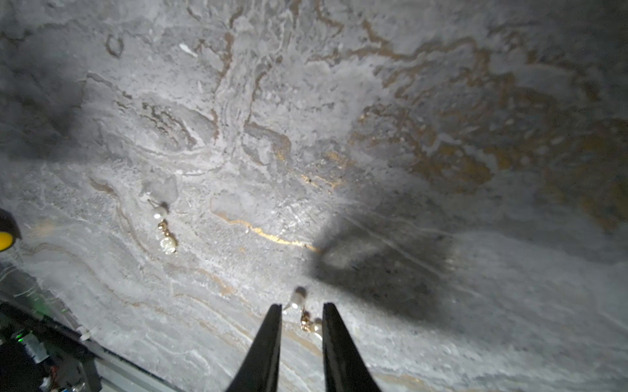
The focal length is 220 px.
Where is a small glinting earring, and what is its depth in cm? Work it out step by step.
Location: (168, 244)
Edge pixels: (156, 204), (171, 253)
Size in pixels = √((171 − 156)² + (253 − 204)²) = 51 px
Real size ≈ 3.2 cm
Depth = focal length × real size ÷ size in pixels = 220 × 3.2 ÷ 51 = 13.8 cm
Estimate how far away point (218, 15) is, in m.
0.10
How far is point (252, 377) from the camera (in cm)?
6.0
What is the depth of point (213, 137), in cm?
11.4
